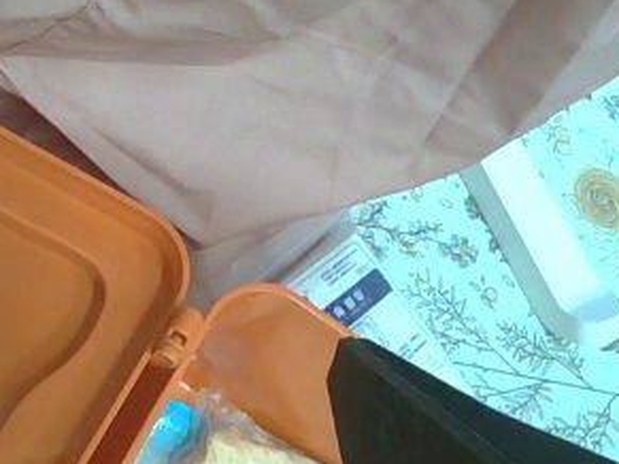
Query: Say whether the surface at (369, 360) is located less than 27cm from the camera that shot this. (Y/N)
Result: Y
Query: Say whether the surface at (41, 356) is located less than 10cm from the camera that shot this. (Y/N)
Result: N
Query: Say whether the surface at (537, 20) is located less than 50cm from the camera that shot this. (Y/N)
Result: Y
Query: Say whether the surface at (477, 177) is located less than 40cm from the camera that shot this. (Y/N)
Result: N
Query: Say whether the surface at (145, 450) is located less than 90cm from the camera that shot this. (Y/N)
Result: Y
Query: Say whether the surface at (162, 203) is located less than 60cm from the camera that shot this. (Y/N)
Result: Y
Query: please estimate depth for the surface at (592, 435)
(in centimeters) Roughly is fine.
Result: 50cm, roughly.
